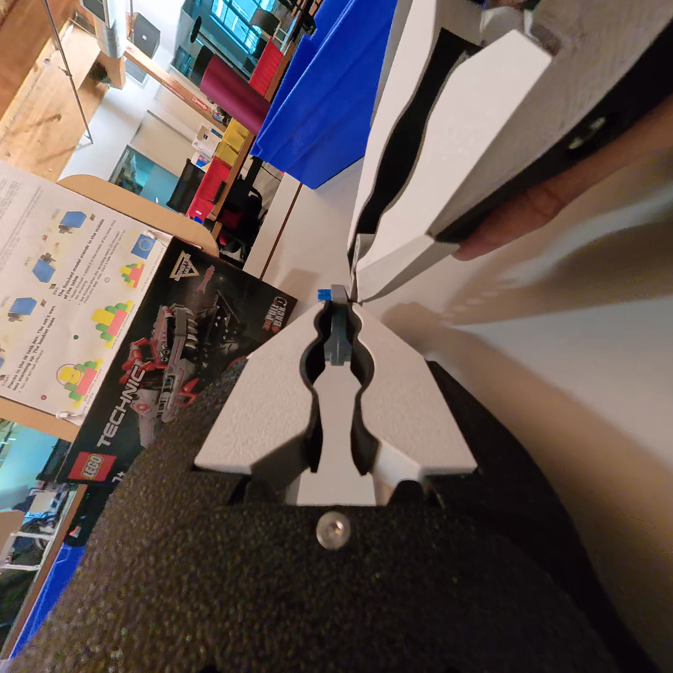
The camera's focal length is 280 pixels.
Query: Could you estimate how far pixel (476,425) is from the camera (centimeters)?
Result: About 7.4 cm.
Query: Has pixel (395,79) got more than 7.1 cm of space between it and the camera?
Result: Yes.
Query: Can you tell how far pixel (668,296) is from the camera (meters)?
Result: About 0.098 m.
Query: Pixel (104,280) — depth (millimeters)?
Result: About 388 mm.
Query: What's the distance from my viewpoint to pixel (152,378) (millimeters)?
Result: About 284 mm.
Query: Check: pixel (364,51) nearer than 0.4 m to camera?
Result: Yes.
